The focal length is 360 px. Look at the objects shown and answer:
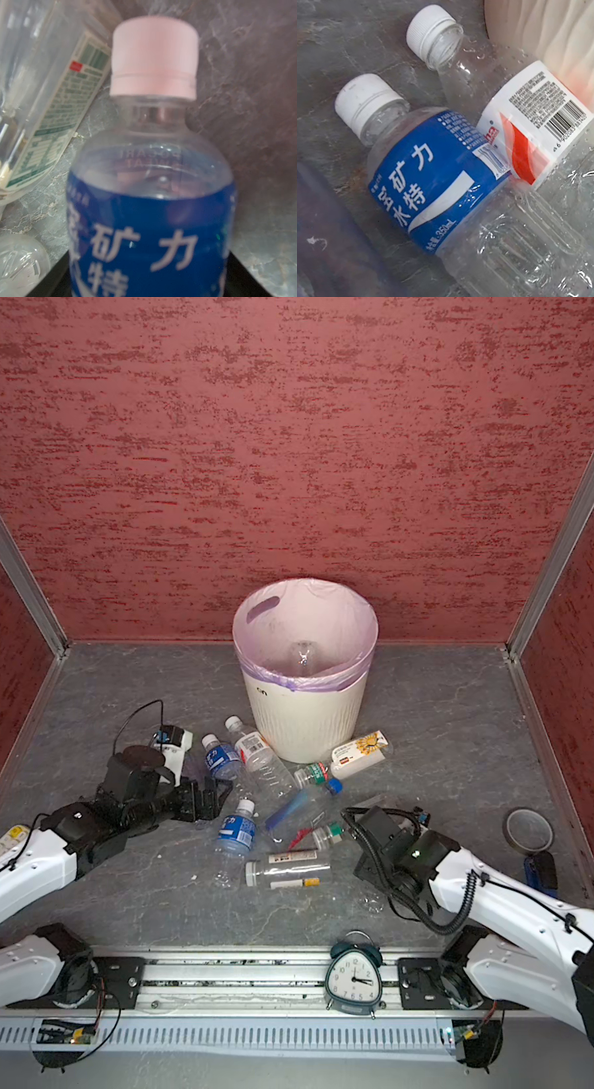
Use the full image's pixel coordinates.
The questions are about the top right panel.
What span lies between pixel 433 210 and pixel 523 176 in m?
0.06

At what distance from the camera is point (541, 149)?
0.20m

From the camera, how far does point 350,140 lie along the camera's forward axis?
0.26 m

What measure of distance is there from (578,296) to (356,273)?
0.10m

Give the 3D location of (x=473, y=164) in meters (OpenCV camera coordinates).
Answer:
(0.015, 0.008, 0.186)

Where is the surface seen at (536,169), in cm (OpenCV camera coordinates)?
(5.2, 1.1, 20.4)

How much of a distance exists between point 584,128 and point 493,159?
2.31 inches

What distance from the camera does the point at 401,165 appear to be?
0.19 meters

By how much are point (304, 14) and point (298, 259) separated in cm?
17.5

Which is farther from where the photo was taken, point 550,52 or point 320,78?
point 320,78

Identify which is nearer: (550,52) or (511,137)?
(511,137)

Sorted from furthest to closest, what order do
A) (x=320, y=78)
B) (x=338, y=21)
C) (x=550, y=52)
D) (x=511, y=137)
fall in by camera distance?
(x=338, y=21) → (x=320, y=78) → (x=550, y=52) → (x=511, y=137)

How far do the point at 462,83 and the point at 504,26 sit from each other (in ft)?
0.23

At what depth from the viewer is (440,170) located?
18.4 centimetres

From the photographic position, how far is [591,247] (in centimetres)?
19.3

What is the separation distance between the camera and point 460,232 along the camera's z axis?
0.18 metres

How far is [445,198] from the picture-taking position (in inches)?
7.15

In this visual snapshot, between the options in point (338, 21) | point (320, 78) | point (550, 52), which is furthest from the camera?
point (338, 21)

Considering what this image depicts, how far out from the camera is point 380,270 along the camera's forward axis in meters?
0.18

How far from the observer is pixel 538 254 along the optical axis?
0.564 ft

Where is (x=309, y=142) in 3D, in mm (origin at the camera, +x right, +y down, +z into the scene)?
(-75, -1, 256)

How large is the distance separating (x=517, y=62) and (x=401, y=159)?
0.09m
